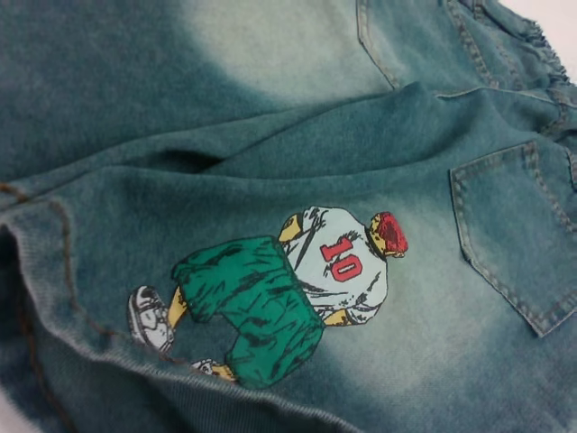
the point at <431, 192> observed depth: 33.2 centimeters
foreground pick, the point at <523, 149> vs the point at <483, 134>: The point at <483, 134>
sensor-to-point at <301, 77> distance: 30.4 centimeters
measured depth of the point at <425, 282>: 29.5 centimeters
the point at <425, 282> → the point at <384, 107> length: 9.6 centimeters
measured distance the point at <523, 149> to the point at <301, 77>: 19.9 centimeters
